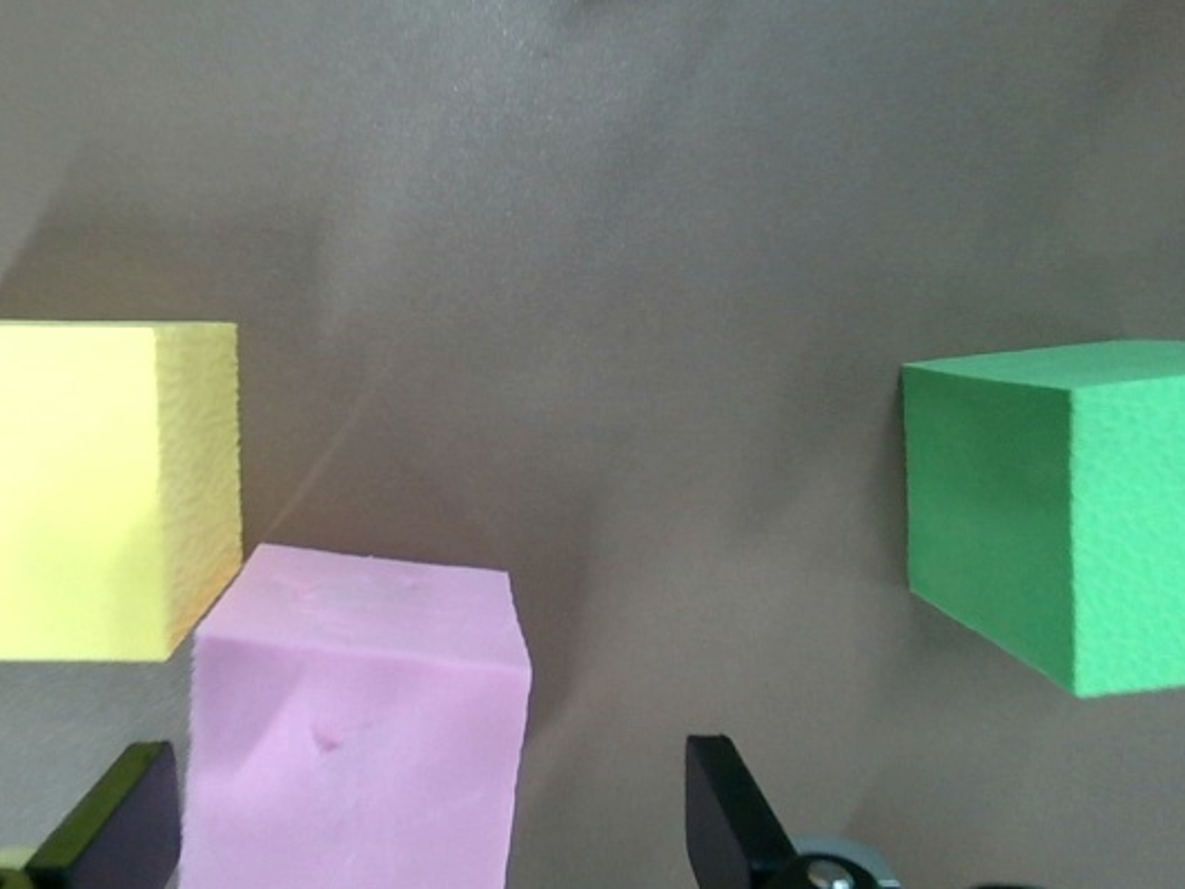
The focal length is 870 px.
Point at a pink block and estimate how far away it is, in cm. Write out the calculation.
Position in the image: (357, 680)
Edges: (191, 733), (517, 762)
Apparent size = √((517 - 191)² + (762 - 733)²) = 327 px
Actual size ≈ 6.0 cm
Depth = focal length × actual size / apparent size = 870 × 6.0 / 327 = 16.0 cm
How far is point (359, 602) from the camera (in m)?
0.180
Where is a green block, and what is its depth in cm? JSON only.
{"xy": [1050, 455], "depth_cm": 16.1}
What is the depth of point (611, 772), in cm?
22.4
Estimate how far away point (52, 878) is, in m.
0.111
